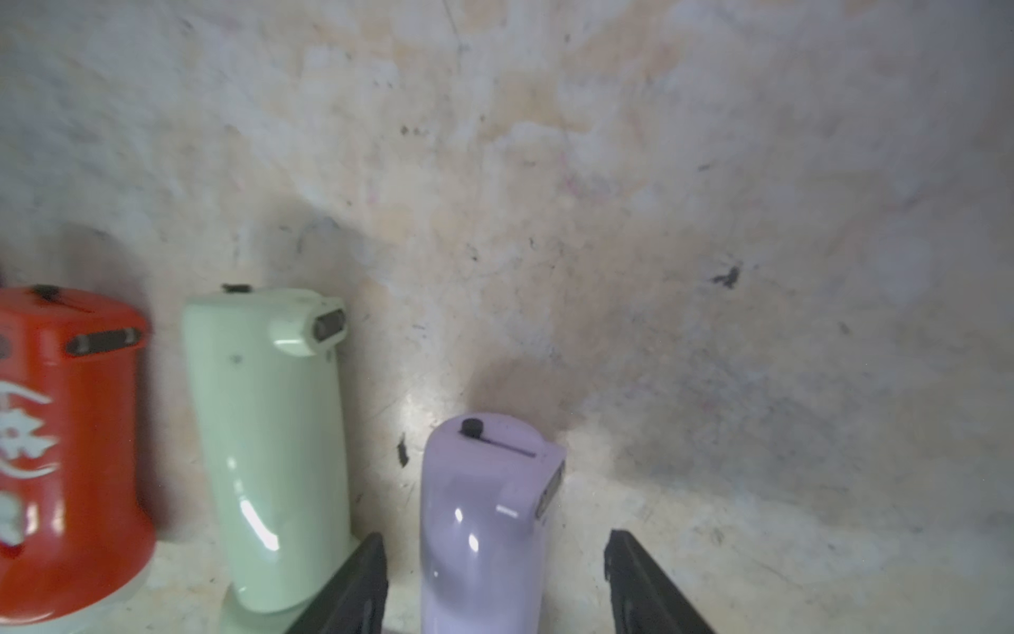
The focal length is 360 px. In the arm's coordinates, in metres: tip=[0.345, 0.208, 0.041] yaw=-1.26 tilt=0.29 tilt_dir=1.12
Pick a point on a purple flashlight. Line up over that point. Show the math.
Purple flashlight: pixel (482, 521)
Spot straight below the gripper: (503, 540)
Error right in the image: about -0.003 m
Error up in the image: about 0.013 m
Image right, in the arm's axes = (cos(yaw), sin(yaw)) = (cos(-1.26), sin(-1.26)) = (0.306, -0.952)
Image up, in the arm's axes = (-sin(yaw), cos(yaw)) = (0.952, 0.306)
Move = error right * image right + error up * image up = -0.003 * (0.306, -0.952) + 0.013 * (0.952, 0.306) = (0.011, 0.007) m
Goal = tip + move = (0.345, 0.208) + (0.011, 0.007) = (0.356, 0.215) m
Distance to move = sqrt(0.011^2 + 0.007^2) = 0.013 m
Lined up to begin with (within 0.02 m)? 0.013 < 0.02, so yes
